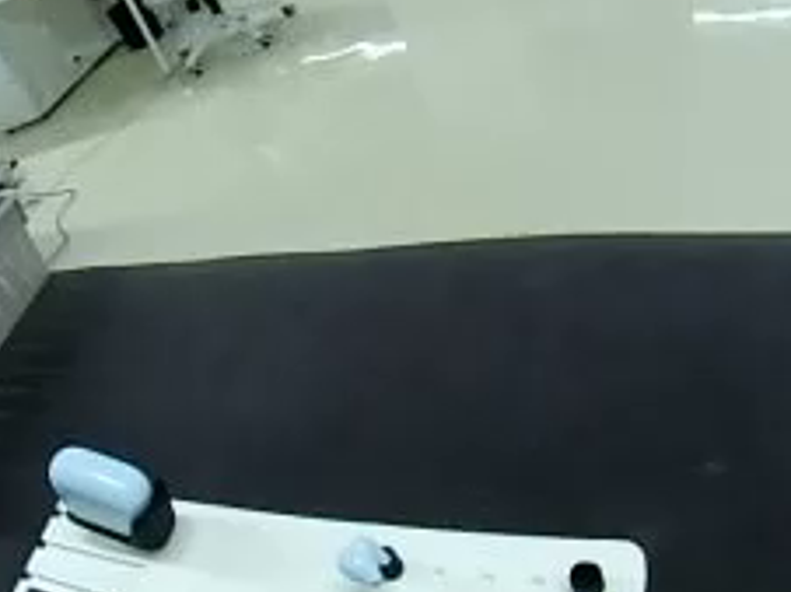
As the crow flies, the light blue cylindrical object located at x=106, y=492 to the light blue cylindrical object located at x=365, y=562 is 119 millimetres.
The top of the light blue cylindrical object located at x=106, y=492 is 58 millimetres above the work surface.
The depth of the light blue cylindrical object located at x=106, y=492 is 312 millimetres.
